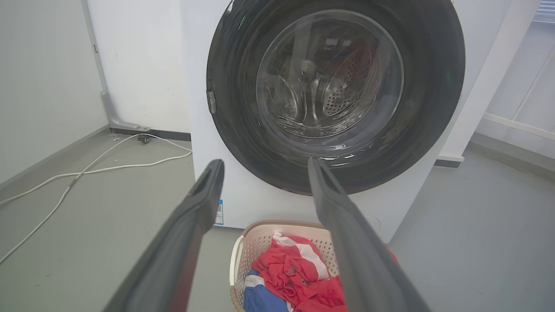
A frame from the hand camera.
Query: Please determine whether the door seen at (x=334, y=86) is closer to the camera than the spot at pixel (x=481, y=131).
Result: Yes.
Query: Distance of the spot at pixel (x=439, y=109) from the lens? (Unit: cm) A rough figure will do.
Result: 41 cm.
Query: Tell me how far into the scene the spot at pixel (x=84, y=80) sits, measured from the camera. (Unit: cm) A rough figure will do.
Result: 94 cm.
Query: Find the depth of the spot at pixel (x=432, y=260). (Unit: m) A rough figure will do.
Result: 0.67 m.
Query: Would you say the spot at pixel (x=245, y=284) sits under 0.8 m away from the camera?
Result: Yes.
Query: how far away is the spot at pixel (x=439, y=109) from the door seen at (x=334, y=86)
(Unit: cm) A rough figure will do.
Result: 22 cm.
